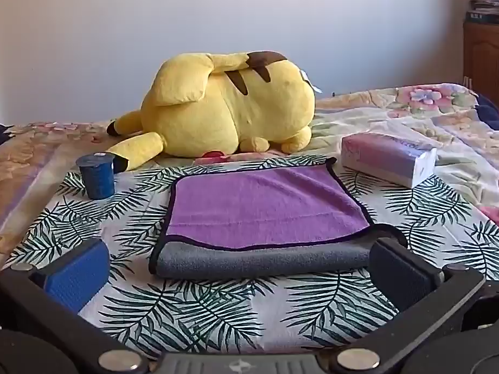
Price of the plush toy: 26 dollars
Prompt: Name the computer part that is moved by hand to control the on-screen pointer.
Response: The mouse

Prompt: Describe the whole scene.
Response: A purple and grey cloth with dark edging lies partly folded on a white sheet with a green leaf pattern. A small blue container, a pink and white pack and a large yellow plush toy are around it, with floral bedding and a plain wall behind. Two gripper jaws reach in from the bottom of the view.

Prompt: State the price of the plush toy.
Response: 26 dollars

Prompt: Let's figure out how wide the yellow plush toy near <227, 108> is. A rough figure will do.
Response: ~22 centimeters.

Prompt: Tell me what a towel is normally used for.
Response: It is normally used for drying or wiping things.

